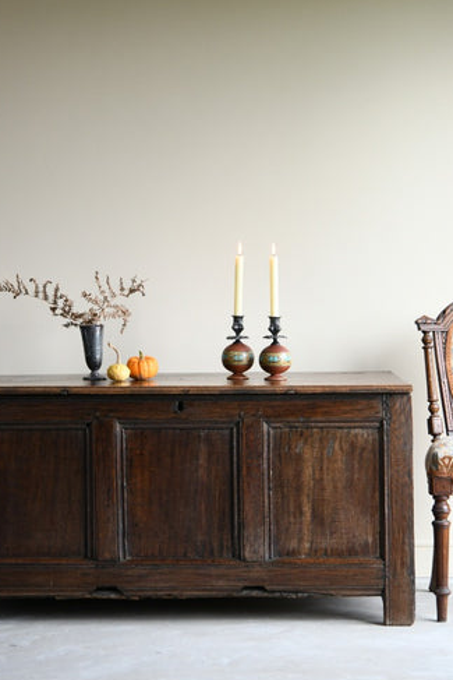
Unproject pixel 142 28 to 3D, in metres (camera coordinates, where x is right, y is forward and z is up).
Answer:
(-0.33, 3.89, 1.22)

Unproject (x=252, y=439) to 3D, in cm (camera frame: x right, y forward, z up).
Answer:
(9, 325, -32)

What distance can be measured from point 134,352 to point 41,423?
726 millimetres

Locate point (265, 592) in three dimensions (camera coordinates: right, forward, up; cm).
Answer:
(13, 326, -82)

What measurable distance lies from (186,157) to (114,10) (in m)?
0.64

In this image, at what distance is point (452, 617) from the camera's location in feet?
10.9

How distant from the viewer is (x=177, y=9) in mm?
3892

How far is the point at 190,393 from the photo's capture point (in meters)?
3.23

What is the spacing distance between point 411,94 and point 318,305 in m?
0.90

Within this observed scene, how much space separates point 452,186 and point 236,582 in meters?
1.74

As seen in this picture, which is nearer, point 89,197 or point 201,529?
point 201,529

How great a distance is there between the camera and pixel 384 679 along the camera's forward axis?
2747 millimetres

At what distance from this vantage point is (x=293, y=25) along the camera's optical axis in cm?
389

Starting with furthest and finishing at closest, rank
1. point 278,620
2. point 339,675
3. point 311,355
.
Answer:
point 311,355 > point 278,620 > point 339,675

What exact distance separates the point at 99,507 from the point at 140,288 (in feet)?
2.82

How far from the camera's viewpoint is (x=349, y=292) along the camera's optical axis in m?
3.91

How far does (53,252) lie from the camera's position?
391 centimetres

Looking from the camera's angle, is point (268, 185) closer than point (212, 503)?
No

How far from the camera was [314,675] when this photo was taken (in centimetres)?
278

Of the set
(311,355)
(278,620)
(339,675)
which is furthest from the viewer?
(311,355)

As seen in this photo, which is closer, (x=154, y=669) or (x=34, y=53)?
(x=154, y=669)

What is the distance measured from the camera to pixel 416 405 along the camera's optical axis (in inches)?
155

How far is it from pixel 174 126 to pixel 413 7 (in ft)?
3.40
